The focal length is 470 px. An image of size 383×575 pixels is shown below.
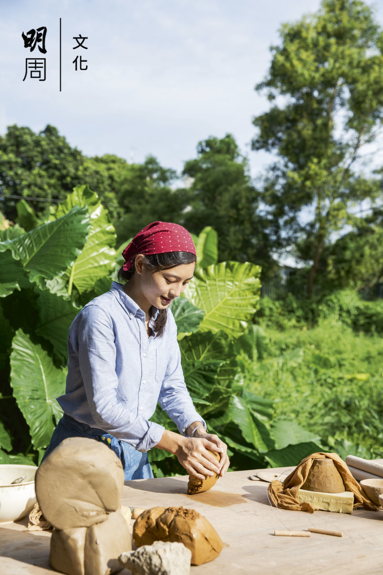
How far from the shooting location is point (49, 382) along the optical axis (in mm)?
2295

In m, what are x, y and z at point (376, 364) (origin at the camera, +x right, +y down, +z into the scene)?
(2.39, 1.00, 6.12)

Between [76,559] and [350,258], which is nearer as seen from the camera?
[76,559]

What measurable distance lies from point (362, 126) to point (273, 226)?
309cm

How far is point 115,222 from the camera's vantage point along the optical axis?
16578mm

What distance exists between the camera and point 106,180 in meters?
19.1

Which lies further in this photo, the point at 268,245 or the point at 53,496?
the point at 268,245

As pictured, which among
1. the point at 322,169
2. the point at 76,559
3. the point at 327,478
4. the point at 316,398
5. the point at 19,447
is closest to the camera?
the point at 76,559

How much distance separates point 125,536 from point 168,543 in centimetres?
12

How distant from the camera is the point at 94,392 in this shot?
1.17 m

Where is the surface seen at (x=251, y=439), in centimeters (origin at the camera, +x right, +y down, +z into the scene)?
(32, 83, 257)

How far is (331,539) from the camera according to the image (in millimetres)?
1062

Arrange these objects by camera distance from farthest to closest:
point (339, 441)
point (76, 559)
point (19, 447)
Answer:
point (339, 441)
point (19, 447)
point (76, 559)

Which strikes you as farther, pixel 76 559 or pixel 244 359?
pixel 244 359

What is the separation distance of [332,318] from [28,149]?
1286 cm

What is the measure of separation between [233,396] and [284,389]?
2161 mm

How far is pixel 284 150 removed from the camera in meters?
11.4

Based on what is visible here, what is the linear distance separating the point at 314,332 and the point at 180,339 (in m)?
6.19

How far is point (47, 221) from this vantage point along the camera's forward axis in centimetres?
328

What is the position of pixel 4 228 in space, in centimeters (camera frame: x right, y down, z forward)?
(-172, -55, 436)

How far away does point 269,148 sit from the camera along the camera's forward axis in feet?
39.2

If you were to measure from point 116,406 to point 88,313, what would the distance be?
0.25m

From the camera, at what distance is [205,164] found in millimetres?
14461
